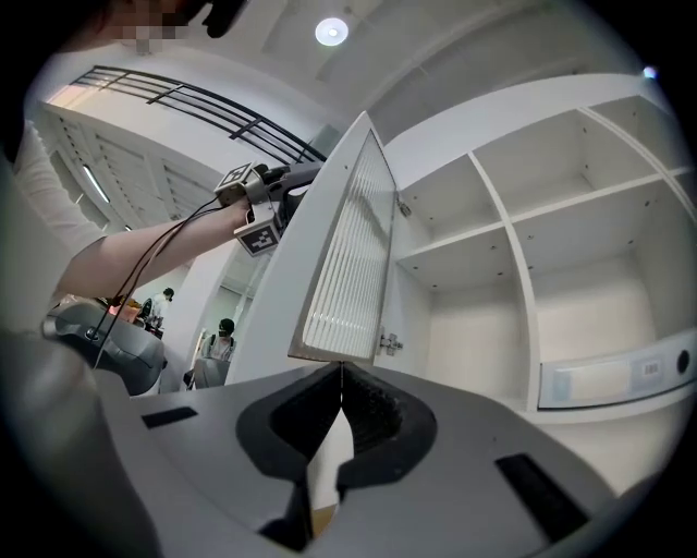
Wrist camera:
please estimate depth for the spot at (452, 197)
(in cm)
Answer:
Approximately 51.4 centimetres.
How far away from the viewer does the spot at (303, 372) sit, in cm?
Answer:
Approximately 8.7 centimetres.
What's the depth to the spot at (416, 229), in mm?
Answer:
Approximately 572 millimetres.
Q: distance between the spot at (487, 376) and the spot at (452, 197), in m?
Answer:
Approximately 0.589 metres.
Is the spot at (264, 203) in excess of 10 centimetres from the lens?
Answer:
Yes.
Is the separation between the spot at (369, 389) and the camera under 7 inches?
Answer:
Yes.
